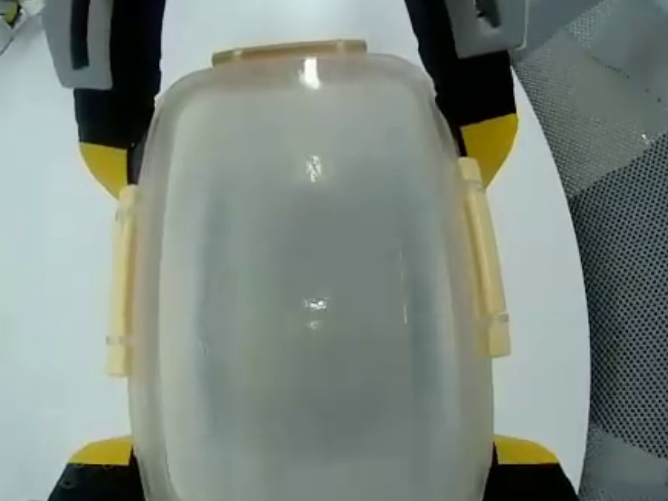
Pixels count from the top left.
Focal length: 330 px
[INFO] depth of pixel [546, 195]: 179 mm.
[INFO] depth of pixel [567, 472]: 127 mm.
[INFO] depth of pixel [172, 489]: 72 mm.
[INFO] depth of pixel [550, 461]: 68 mm.
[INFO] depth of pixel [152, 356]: 87 mm.
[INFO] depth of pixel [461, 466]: 77 mm.
